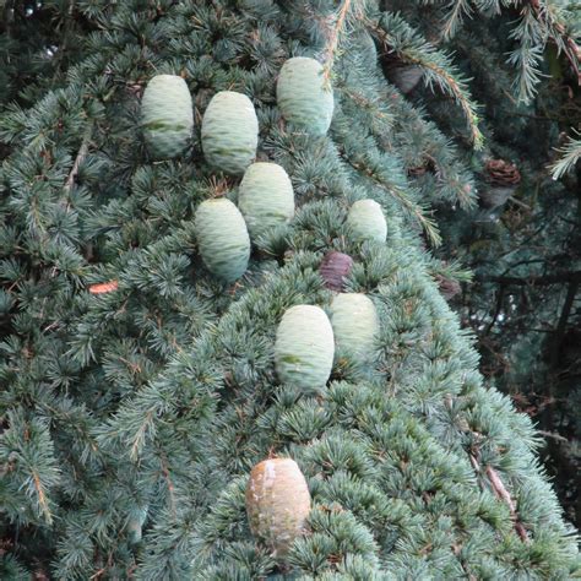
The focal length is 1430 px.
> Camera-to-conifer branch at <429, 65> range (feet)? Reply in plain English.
Roughly 5.1 feet from the viewpoint.
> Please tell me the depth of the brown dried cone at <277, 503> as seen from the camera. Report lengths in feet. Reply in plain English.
3.6 feet or so.
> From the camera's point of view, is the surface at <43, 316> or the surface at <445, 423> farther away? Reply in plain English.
The more distant is the surface at <43, 316>.
